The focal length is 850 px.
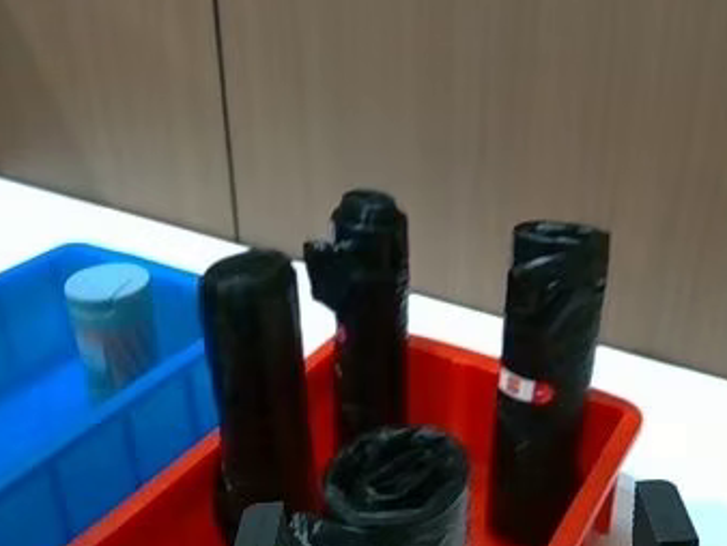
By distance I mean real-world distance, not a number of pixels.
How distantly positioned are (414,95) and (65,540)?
36.5 centimetres

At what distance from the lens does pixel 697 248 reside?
539 millimetres

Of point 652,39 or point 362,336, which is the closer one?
point 362,336

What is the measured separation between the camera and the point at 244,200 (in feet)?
2.439

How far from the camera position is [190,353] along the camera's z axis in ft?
1.557

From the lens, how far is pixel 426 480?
9.57 inches

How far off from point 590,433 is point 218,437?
18.6 cm

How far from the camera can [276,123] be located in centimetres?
69.1

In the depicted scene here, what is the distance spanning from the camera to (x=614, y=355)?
59.6 cm

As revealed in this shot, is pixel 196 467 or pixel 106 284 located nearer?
pixel 196 467

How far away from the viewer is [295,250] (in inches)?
29.00

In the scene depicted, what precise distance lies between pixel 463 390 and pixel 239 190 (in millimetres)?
344

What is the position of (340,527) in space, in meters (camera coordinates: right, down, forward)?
(-0.006, 0.068, 0.230)

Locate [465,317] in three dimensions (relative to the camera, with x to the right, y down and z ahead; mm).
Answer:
(79, 34, 650)

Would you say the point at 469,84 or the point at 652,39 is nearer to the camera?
the point at 652,39

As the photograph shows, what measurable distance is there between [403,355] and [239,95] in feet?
1.086

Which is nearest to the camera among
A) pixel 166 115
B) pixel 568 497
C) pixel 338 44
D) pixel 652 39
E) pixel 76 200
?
pixel 568 497

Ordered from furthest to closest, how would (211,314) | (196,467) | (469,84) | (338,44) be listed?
(338,44) > (469,84) > (196,467) > (211,314)

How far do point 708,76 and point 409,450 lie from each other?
0.352 metres

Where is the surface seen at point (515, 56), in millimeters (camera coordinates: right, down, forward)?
(101, -144, 556)

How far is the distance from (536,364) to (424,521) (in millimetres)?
174

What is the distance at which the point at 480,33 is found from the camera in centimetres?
56.2

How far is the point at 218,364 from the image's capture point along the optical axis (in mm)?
359
